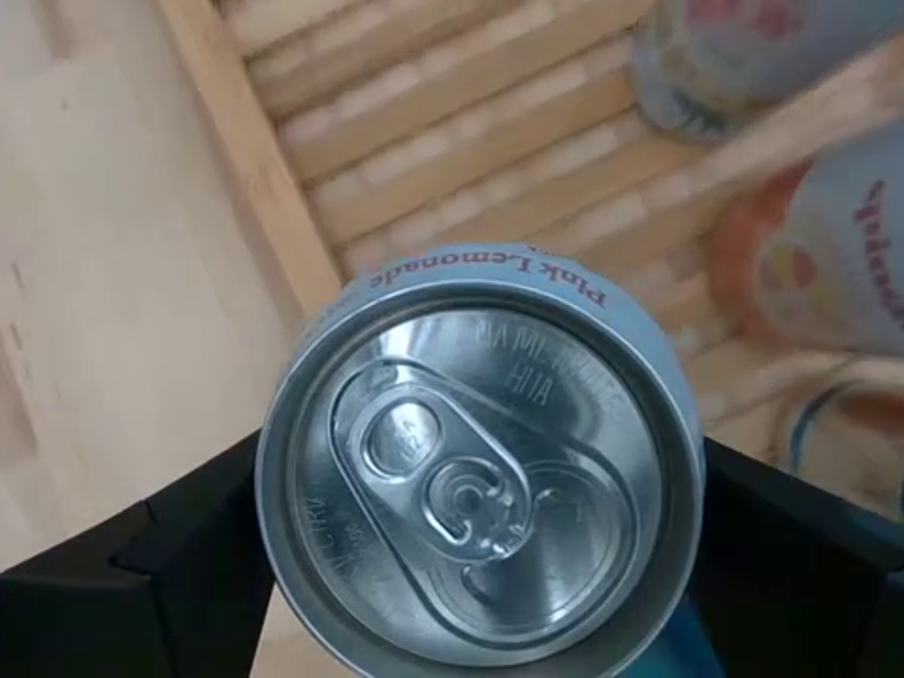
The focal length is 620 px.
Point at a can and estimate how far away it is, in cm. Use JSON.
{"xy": [483, 479], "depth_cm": 8.0}
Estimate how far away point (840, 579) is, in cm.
6.3
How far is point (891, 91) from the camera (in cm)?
22.3
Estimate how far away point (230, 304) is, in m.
0.239
